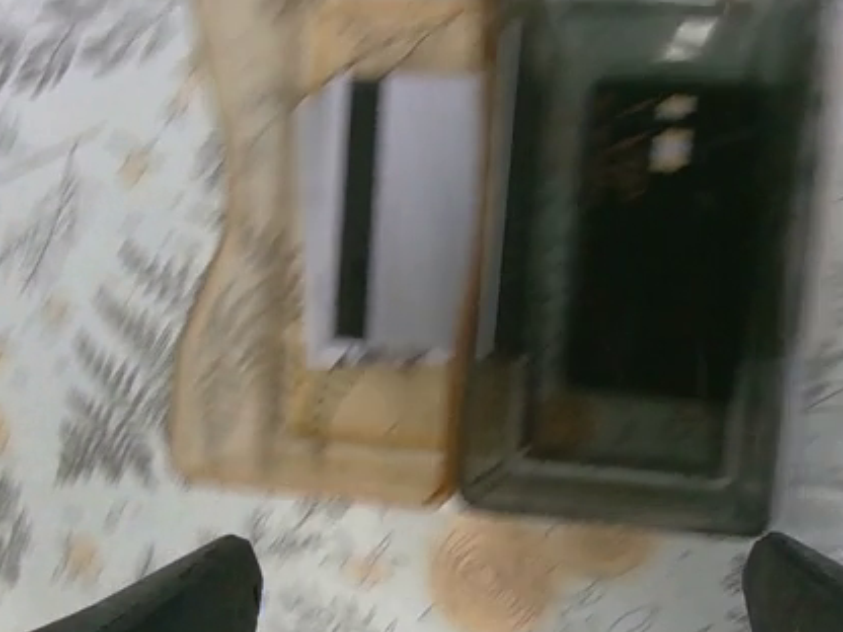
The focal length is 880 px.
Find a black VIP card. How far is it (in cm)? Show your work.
Location: (671, 171)
Edges: (655, 395), (682, 82)
Size in pixels = sqrt((682 - 655)^2 + (395 - 82)^2) = 314 px
True size ≈ 9.6 cm
Distance = focal length * true size / size in pixels = 880 * 9.6 / 314 = 26.9 cm
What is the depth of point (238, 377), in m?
0.303
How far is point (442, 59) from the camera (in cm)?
28.1
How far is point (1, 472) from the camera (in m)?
0.322
